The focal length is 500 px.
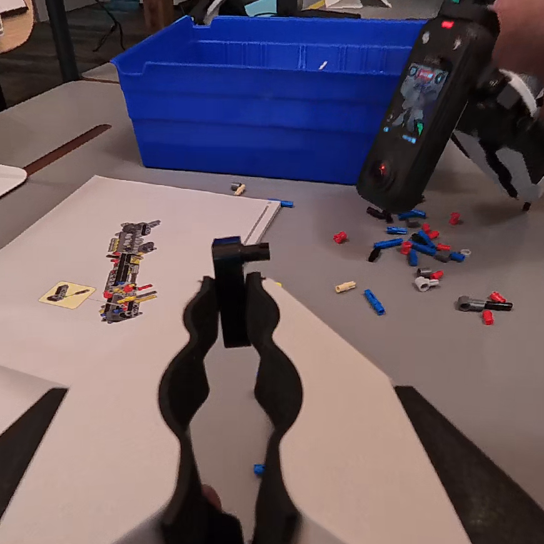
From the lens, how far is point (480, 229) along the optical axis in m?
0.439

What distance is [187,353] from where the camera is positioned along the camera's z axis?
102 mm

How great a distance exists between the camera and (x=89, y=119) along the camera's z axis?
669 mm

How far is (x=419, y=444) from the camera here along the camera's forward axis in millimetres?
82

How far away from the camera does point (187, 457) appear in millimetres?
76
